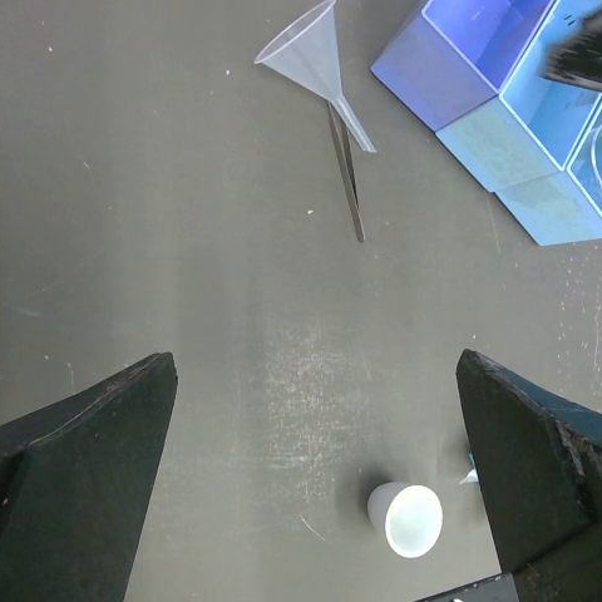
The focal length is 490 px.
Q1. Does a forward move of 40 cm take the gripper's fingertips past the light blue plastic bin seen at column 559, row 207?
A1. yes

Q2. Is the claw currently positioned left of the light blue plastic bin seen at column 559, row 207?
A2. yes

